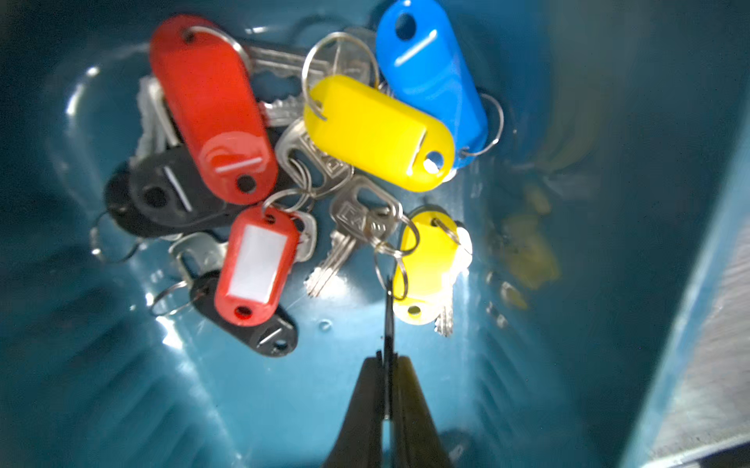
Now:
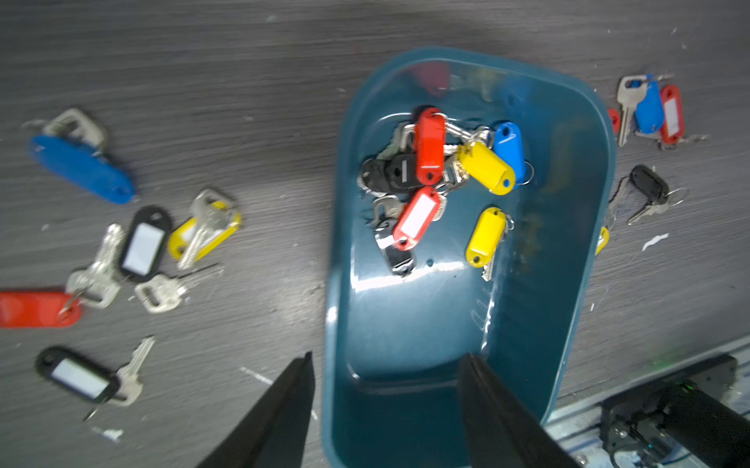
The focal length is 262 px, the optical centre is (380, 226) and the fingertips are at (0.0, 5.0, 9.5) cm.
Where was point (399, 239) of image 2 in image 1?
[233, 310]
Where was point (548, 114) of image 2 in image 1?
out of view
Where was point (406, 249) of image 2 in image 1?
[258, 321]
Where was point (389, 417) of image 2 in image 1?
out of view
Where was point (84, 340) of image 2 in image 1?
out of view
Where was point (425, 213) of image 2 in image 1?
[273, 257]
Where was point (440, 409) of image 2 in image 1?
out of view
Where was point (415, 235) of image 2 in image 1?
[268, 296]
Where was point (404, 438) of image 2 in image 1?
out of view
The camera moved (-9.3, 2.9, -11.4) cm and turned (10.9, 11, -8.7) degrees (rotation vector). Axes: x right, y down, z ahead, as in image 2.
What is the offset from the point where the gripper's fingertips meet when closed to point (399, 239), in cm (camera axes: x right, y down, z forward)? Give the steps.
Match in image 1: (233, 310)
Lens distortion: small
With the camera's turn undone = (233, 310) rotated by (-10.9, -11, 8.7) degrees = (122, 354)
Shift in x = 122 − 399 = -277 px
Pixels from centre = 122 − 380 = -258 px
Depth = (focal length × move right − pixels from centre × move ahead) / shift = (262 × (-9.3) − (-258) × (-11.4)) / (-277) = (-2436.6 − 2941.2) / (-277) = -5377.8 / (-277) = 19.4 cm
Right of the camera = (x − centre x) × depth / focal length = (399 − 380) × 19.4 / 262 = 1.4 cm
Down from the camera = (y − centre y) × depth / focal length = (239 − 226) × 19.4 / 262 = 1.0 cm
Offset = (right, down, depth) − fingertips = (1.4, 1.0, 19.4) − (0.0, 5.0, 9.5) = (1.4, -4.0, 9.9) cm
Would closing now pinch that exact spot? no
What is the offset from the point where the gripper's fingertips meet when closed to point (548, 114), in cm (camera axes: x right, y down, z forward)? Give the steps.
Match in image 1: out of view, so can't triangulate
Depth by eye ≈ 16.3 cm
Right of the camera ≈ 10.4 cm
Down from the camera ≈ -6.5 cm
Offset = (right, down, depth) − fingertips = (10.4, -6.5, 16.3) − (0.0, 5.0, 9.5) = (10.4, -11.5, 6.8) cm
Would closing now pinch that exact spot? no
